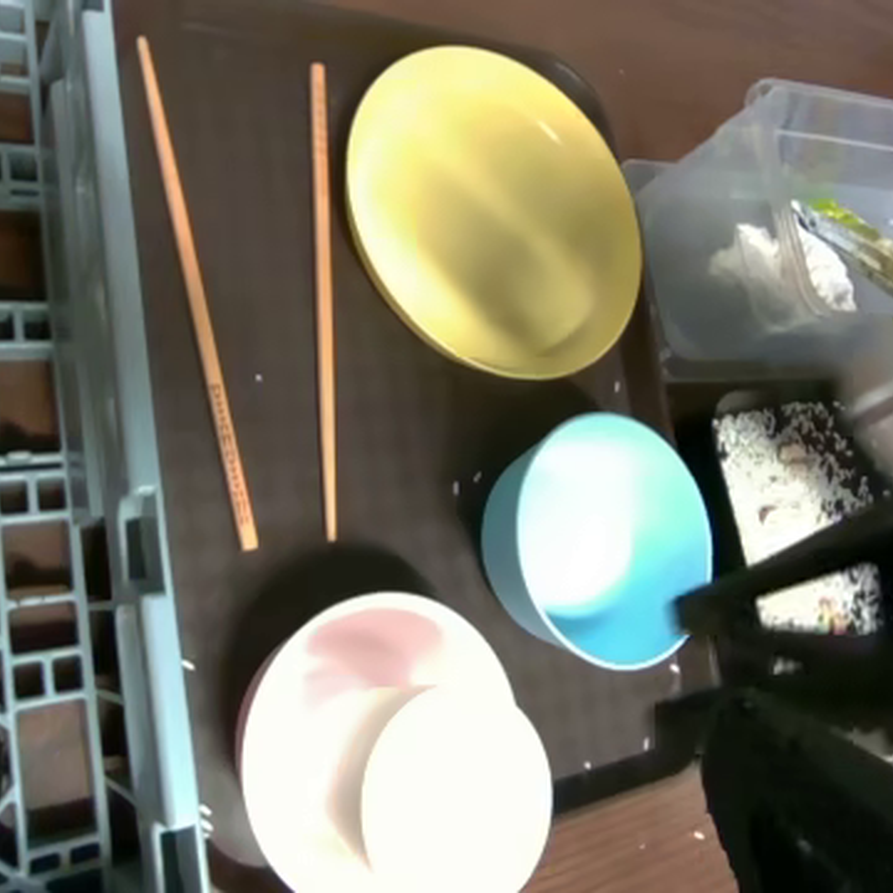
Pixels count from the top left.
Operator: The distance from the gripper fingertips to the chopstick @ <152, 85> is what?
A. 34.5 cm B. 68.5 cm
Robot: A
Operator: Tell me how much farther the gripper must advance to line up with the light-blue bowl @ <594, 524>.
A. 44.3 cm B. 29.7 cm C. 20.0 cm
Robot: B
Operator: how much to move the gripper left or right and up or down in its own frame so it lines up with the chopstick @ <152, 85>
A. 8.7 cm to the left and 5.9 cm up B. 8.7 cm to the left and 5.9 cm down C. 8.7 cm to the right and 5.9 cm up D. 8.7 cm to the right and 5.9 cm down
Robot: A
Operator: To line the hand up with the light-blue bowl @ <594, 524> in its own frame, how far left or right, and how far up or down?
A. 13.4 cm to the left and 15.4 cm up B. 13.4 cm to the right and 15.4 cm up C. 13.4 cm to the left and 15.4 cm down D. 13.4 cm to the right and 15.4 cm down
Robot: D
